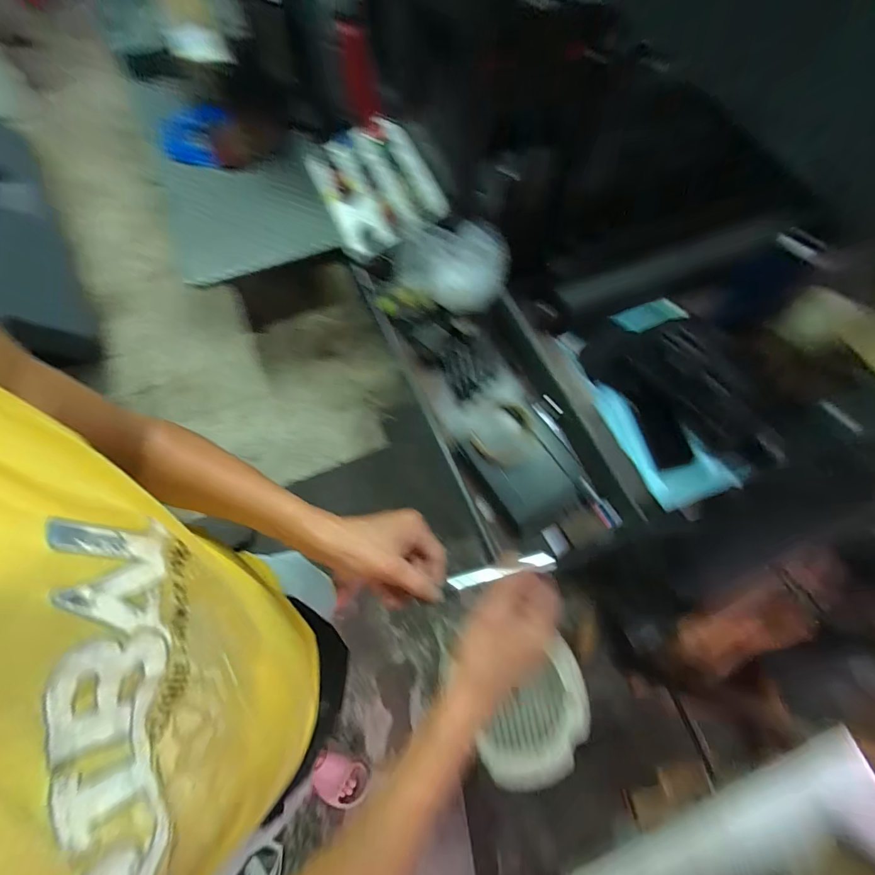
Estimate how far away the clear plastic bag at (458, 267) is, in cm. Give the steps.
Endpoints: (394, 265), (510, 265)
Real size ≈ 17.7 cm
Size in the image = 510 − 394 = 116 px
Focal length ≈ 400 px
Distance from the camera = focal length × real size ÷ size in the image = 400 × 17.7 ÷ 116 = 61.0 cm
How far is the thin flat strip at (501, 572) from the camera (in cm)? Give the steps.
Endpoints: (446, 583), (555, 558)
Real size ≈ 10.9 cm
Size in the image = √((555 − 446)² + (583 − 558)²) = 112 px
Distance from the camera = focal length × real size ÷ size in the image = 400 × 10.9 ÷ 112 = 38.9 cm
